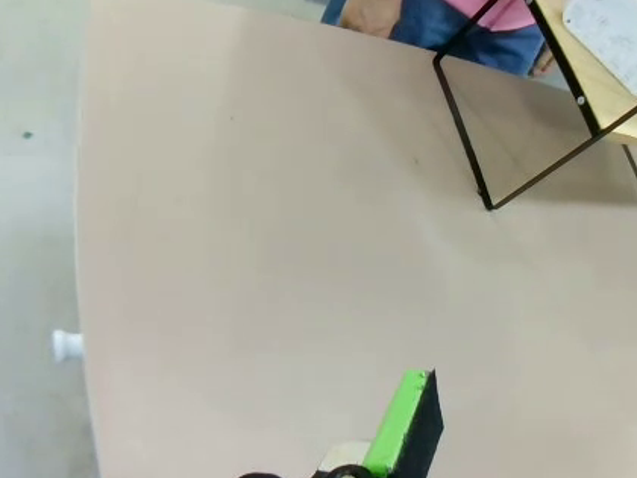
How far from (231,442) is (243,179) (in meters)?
0.246

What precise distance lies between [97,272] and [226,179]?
16.7 centimetres

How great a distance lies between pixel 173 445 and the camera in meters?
0.350

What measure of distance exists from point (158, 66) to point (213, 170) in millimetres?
125

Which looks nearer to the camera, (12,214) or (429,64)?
(429,64)

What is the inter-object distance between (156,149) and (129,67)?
97 millimetres

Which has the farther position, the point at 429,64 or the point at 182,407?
the point at 429,64

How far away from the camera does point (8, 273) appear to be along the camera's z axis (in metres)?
1.128

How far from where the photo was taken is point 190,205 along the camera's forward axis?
46.3 centimetres

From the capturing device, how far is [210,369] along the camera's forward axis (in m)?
0.400

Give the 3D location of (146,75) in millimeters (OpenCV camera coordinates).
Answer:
(-167, -157, 495)

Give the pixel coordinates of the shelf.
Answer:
(625,105)

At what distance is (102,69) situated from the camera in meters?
0.468

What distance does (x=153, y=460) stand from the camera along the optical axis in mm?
335

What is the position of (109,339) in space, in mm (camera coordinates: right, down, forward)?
(-145, 68, 357)

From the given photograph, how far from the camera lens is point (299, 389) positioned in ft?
1.457

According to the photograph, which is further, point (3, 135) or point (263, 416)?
point (3, 135)

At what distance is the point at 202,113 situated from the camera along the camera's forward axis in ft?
1.694
